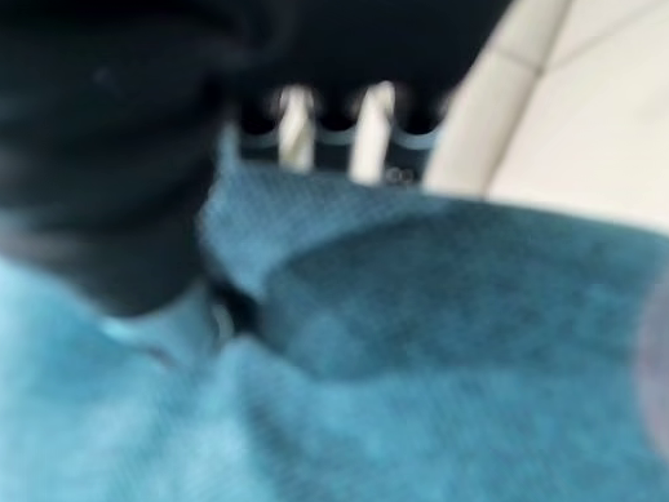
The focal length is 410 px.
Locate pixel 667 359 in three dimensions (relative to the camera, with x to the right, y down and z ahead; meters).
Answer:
(0.079, 0.026, 0.101)

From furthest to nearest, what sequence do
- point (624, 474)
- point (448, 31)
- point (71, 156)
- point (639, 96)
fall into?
point (639, 96)
point (624, 474)
point (448, 31)
point (71, 156)

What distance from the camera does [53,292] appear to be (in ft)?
0.368

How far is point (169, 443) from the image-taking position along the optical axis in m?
0.104

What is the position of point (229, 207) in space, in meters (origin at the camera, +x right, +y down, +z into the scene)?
(-0.028, -0.012, 0.109)

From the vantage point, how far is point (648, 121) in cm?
48.0

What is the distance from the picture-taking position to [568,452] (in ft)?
0.321

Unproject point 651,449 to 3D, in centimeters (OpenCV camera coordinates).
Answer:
(7.4, 4.7, 9.7)

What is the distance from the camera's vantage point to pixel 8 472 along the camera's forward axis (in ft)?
0.335

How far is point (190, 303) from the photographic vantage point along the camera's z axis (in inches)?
3.14

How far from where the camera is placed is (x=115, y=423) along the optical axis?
4.15 inches

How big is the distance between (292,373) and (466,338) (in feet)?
0.149

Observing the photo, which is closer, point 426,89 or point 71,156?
point 71,156

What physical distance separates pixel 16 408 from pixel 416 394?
11.0 cm

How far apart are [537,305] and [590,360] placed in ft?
0.059

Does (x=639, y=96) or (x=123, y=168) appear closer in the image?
(x=123, y=168)

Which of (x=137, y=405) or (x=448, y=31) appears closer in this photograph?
(x=448, y=31)

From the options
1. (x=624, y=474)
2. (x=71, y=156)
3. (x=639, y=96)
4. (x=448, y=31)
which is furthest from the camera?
(x=639, y=96)

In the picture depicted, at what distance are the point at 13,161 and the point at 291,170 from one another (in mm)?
68

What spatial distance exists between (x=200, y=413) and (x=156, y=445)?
0.60 inches

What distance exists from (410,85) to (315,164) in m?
0.048

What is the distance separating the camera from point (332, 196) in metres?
0.106

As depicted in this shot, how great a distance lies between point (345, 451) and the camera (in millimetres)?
101
